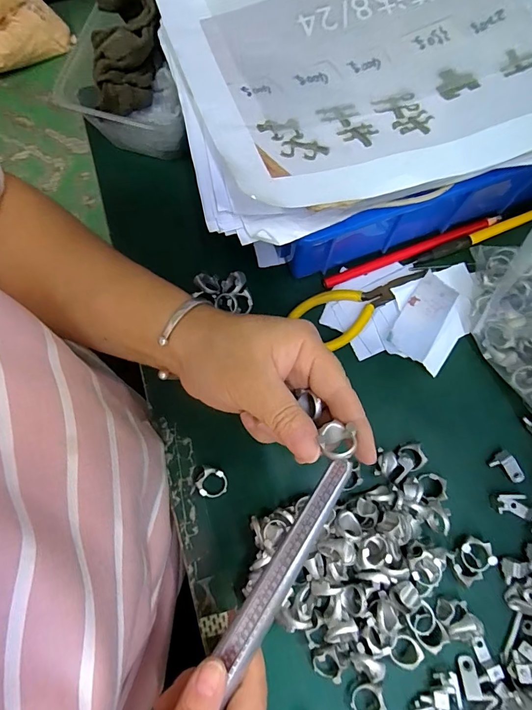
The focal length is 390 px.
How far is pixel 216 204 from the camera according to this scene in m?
0.24

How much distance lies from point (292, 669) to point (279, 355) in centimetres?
22.3

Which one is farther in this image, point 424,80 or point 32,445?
point 424,80

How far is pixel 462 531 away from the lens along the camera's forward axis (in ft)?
0.94

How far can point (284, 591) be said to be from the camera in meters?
0.21

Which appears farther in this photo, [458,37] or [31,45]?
[31,45]

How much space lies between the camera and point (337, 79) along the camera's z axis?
25.3 cm

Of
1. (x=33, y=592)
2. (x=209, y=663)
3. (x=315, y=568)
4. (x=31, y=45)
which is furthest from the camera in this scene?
(x=31, y=45)

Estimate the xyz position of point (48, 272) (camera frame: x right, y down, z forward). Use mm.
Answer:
(-133, -51, 239)

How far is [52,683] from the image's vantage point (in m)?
0.17

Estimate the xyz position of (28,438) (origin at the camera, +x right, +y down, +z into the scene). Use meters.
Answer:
(-0.107, 0.037, 0.175)

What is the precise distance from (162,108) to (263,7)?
0.359 feet

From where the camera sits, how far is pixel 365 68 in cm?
25.5

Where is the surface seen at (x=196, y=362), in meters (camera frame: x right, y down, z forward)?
(-0.039, 0.004, 0.218)

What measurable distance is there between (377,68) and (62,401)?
0.28 metres

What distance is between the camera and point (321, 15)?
0.26m

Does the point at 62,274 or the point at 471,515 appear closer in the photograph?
the point at 62,274

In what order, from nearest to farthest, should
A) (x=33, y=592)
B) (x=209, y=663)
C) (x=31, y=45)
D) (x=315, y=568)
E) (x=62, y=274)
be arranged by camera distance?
(x=33, y=592) → (x=209, y=663) → (x=62, y=274) → (x=315, y=568) → (x=31, y=45)

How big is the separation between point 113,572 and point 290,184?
0.759 ft

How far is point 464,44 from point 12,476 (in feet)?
1.18

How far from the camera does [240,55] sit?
0.843ft

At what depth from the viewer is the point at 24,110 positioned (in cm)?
135.0

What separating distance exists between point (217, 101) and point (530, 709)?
0.42 metres
